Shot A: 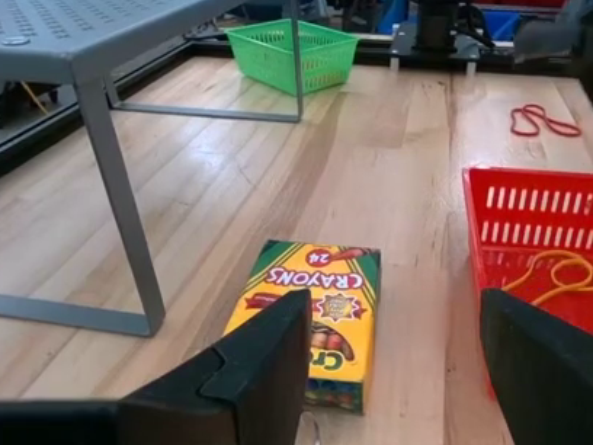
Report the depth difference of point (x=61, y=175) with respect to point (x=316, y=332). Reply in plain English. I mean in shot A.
Around 8.5 in, I think.
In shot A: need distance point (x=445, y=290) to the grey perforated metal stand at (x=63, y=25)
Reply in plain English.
My estimate is 9.8 in.
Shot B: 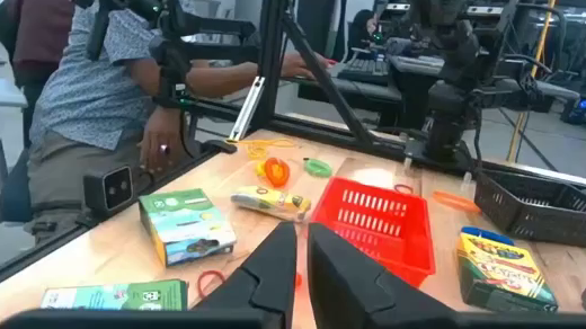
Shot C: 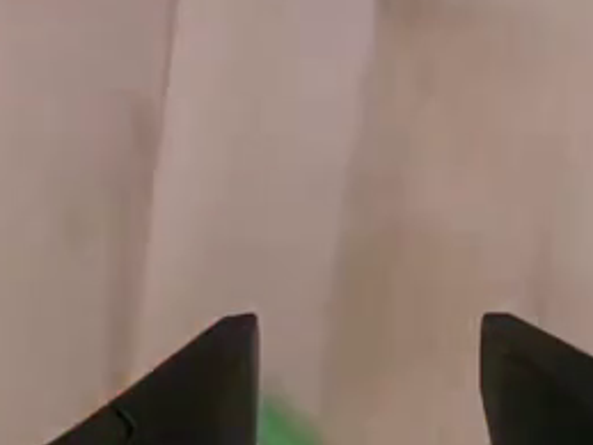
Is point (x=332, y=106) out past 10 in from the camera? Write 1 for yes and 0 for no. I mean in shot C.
0
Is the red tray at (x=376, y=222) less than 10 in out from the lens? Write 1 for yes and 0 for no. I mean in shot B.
0
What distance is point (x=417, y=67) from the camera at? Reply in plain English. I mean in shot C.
6.9 in or so.
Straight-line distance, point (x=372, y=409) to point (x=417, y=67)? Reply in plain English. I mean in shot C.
About 3.2 in, straight-line.
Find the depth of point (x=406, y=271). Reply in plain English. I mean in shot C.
Somewhere near 6.9 in.
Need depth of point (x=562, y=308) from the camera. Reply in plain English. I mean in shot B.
It's roughly 15.1 in from the lens.
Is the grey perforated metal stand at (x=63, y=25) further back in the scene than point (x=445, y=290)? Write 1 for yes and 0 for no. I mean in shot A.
0
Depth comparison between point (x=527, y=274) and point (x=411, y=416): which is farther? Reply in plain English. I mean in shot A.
point (x=527, y=274)
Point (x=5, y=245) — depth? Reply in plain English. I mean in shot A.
About 14.3 in from the camera.
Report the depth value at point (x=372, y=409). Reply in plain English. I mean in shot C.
Looks like 7.0 in.
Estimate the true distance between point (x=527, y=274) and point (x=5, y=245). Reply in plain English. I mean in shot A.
That's roughly 14.4 in.
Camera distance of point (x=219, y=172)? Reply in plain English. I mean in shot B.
I'd estimate 21.8 in.
